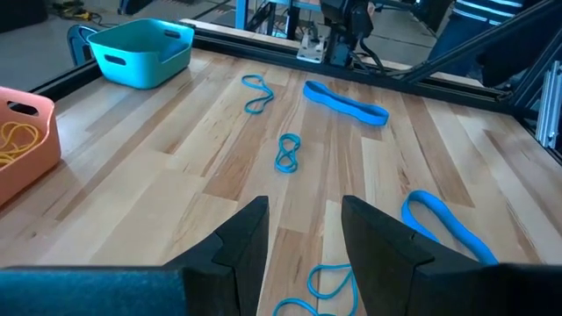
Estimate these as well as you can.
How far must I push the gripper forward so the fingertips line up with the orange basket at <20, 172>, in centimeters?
Approx. 12.4 cm.
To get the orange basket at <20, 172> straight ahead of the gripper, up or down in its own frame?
Down.
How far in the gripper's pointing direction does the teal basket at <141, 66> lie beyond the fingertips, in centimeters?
Approx. 31.3 cm.
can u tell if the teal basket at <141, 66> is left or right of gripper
Left.
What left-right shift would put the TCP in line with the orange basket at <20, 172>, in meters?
Left: 0.233 m.
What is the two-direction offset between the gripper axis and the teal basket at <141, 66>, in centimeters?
Left: 20.6 cm, then up: 4.5 cm.
